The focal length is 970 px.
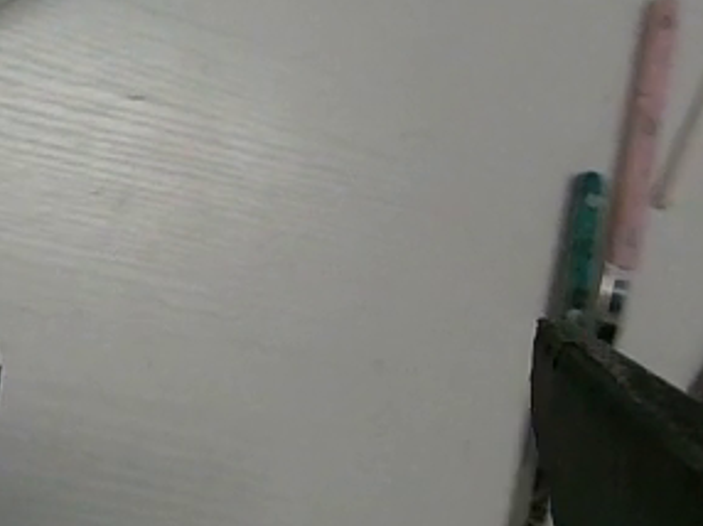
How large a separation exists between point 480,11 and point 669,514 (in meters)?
0.296

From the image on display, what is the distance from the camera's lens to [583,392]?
12.4 cm

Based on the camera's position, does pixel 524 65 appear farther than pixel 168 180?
Yes

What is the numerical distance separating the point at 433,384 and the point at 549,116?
114 millimetres

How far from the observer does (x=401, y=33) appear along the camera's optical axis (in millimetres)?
351

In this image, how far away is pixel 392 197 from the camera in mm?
348

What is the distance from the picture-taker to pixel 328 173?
33.7 centimetres

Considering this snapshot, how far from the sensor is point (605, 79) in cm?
39.2

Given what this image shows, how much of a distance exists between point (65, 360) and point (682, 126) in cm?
26.9

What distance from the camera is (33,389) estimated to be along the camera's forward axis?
292mm

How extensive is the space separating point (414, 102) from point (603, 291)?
0.109 meters

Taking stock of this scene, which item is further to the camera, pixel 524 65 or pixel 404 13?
pixel 524 65

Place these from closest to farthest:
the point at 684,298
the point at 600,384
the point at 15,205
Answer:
1. the point at 600,384
2. the point at 15,205
3. the point at 684,298

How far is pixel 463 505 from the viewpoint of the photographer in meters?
0.359

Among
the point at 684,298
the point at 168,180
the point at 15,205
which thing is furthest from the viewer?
the point at 684,298

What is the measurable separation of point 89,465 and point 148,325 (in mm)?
47

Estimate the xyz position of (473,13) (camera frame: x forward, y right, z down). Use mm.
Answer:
(364, 46, -94)

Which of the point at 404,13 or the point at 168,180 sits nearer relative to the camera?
the point at 168,180

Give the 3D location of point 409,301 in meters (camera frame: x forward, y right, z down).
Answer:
(0.350, 0.020, 0.013)

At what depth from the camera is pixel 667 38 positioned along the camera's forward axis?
40.0cm

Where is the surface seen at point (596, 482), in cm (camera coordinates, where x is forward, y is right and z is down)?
(11.9, 2.9, 2.6)

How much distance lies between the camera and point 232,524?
31.9cm
